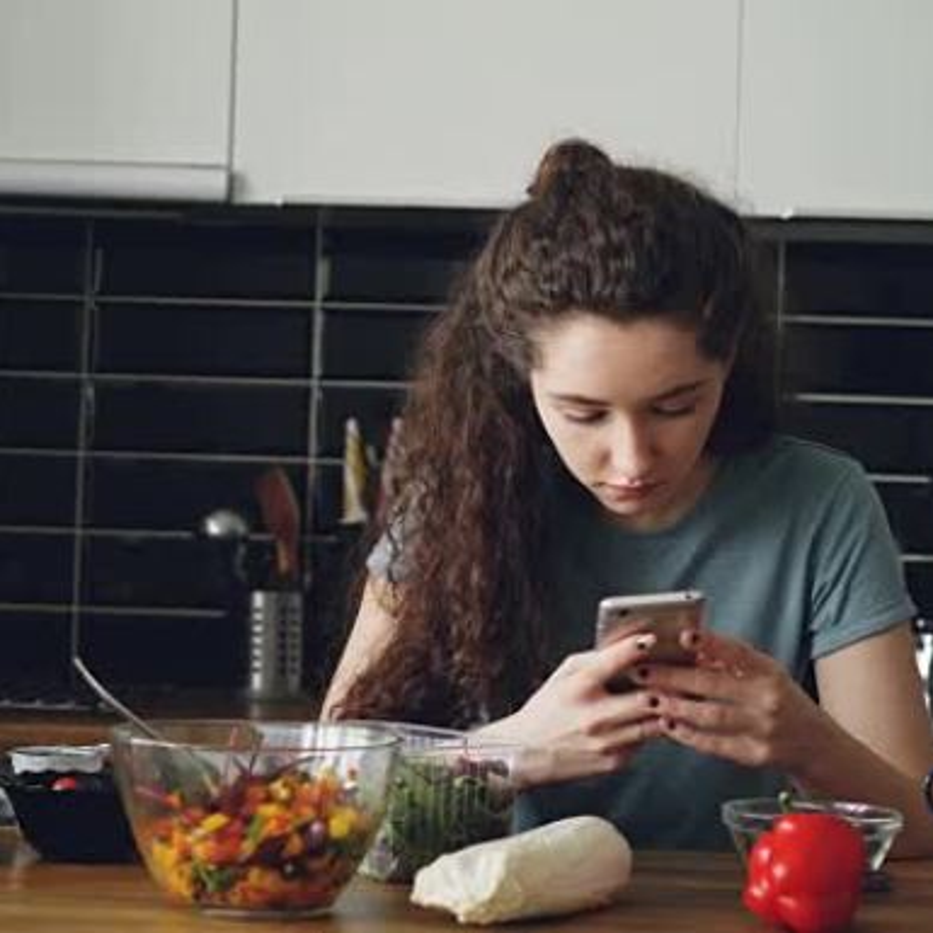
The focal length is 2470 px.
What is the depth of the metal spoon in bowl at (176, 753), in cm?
155.7
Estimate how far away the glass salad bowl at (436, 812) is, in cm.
170.5
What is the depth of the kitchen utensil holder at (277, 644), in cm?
319.1
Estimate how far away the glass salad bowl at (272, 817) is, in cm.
155.4
